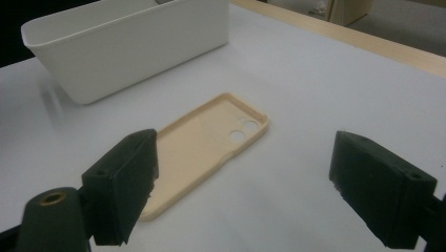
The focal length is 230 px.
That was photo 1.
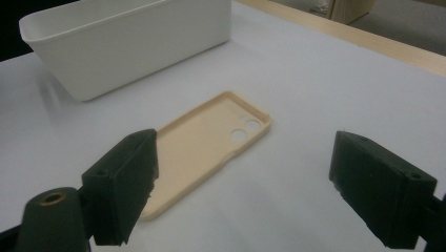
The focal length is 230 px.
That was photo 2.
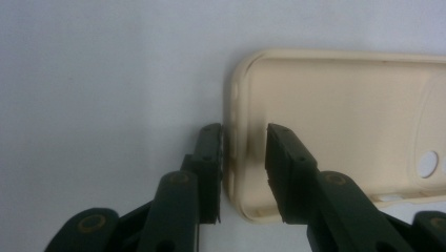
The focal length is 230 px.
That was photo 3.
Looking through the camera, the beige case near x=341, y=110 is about 11.6 centimeters away.
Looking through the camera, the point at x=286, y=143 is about 7.8 centimeters away.
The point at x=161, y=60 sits 9.4 centimeters from the camera.
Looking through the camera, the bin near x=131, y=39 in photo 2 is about 28.7 centimeters away.
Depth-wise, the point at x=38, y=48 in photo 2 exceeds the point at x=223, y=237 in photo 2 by 6.3 centimeters.
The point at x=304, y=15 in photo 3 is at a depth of 10.3 centimeters.
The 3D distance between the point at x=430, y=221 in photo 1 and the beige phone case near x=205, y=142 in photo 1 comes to 20.3 centimeters.
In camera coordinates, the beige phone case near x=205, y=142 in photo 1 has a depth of 25.1 centimeters.
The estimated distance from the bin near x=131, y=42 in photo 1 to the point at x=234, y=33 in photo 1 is 19.7 centimeters.
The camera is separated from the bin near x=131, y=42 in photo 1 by 29.3 centimeters.
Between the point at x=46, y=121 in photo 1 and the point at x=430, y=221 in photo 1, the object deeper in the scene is the point at x=46, y=121 in photo 1.
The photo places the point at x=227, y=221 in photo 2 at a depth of 19.0 centimeters.
